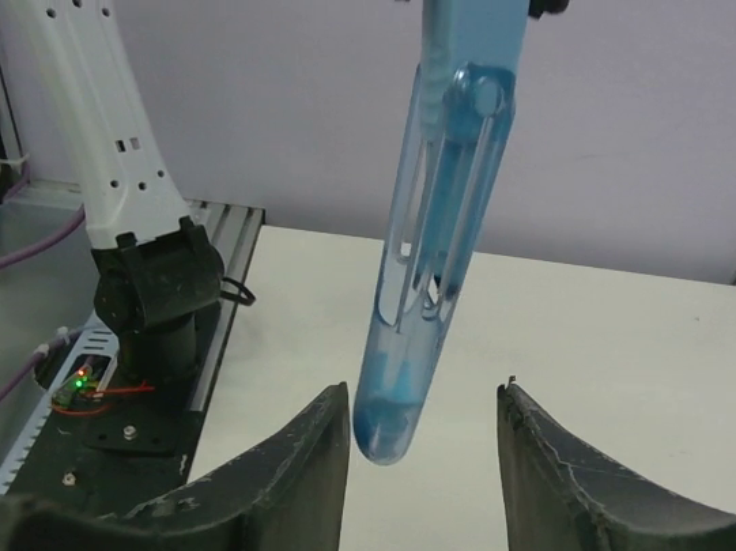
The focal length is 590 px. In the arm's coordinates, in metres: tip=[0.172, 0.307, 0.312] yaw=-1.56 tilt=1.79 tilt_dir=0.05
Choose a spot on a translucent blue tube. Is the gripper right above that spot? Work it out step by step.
Translucent blue tube: at (433, 260)
Where the gripper would land: below the picture
Error right in the picture ≈ -0.008 m
Error up in the picture ≈ -0.022 m, after correcting for the viewing angle (in raw pixels, the point is above the landing spot)
Picture right, in the arm's axes = (cos(yaw), sin(yaw)) = (cos(-1.56), sin(-1.56)) = (0.011, -1.000)
Picture up, in the arm's axes = (-sin(yaw), cos(yaw)) = (1.000, 0.011)
Move = error right × picture right + error up × picture up = -0.008 × (0.011, -1.000) + (-0.022) × (1.000, 0.011) = (-0.022, 0.008) m
New position = tip + move = (0.172, 0.307) + (-0.022, 0.008) = (0.150, 0.315) m
Length of the move = √((-0.022)² + 0.008²) = 0.023 m
Lined up (within 0.02 m)? 0.023 ≥ 0.02, so no
